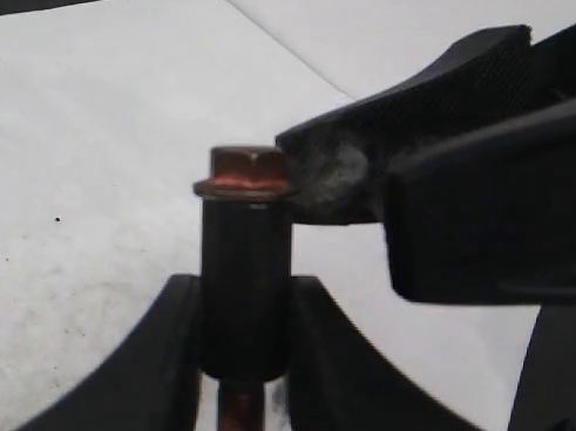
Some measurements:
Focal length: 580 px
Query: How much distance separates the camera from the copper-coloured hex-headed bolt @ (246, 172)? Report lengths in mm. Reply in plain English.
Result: The camera is separated from the copper-coloured hex-headed bolt @ (246, 172) by 109 millimeters.
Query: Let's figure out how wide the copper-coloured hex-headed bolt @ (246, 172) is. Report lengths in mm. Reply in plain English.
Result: To grasp the copper-coloured hex-headed bolt @ (246, 172), the gripper must open about 15 millimeters.
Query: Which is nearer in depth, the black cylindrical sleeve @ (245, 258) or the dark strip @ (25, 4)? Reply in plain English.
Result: Of the black cylindrical sleeve @ (245, 258) and the dark strip @ (25, 4), the shallower in depth is the black cylindrical sleeve.
